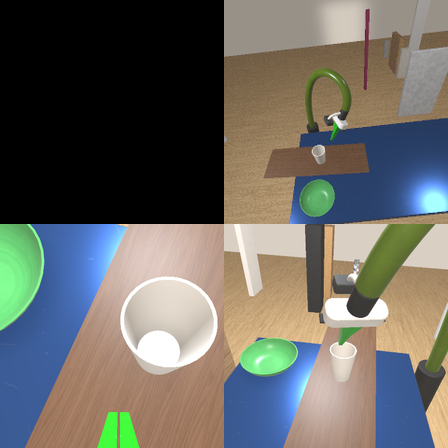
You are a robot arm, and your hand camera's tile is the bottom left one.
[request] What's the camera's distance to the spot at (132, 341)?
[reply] 294 mm.
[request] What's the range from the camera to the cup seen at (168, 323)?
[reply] 328 mm.
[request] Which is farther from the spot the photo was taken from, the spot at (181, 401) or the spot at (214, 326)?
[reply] The spot at (181, 401).
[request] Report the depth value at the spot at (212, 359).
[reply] 339 mm.
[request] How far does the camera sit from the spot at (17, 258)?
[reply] 392 mm.
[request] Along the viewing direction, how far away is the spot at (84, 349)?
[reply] 355 mm.
